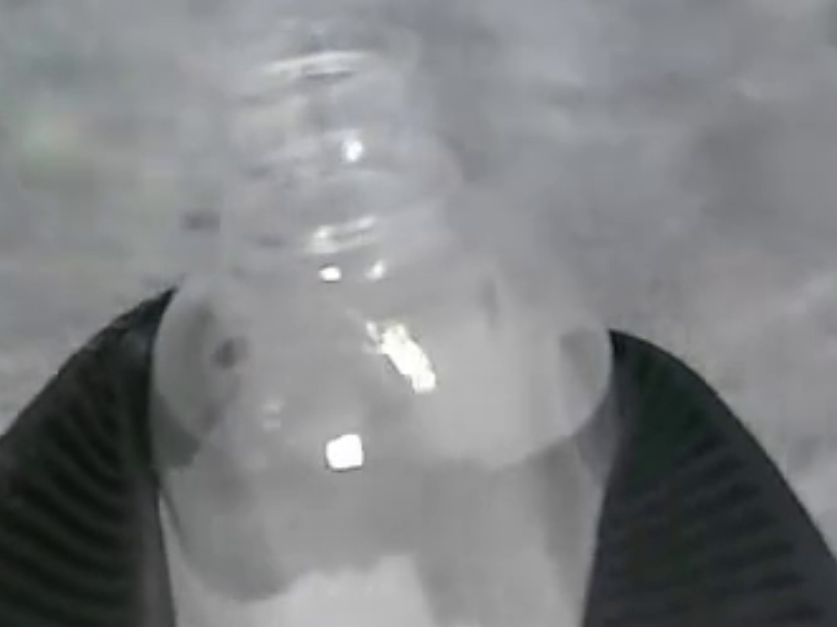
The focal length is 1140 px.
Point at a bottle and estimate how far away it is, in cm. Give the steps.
Position in the image: (380, 372)
Opposite edges: (155, 390), (608, 390)
Apparent size = 608 − 155 = 453 px
True size ≈ 4.7 cm
Distance = focal length × true size ÷ apparent size = 1140 × 4.7 ÷ 453 = 11.8 cm
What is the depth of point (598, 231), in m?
0.141
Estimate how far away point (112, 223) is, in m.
0.124
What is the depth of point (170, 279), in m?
0.123
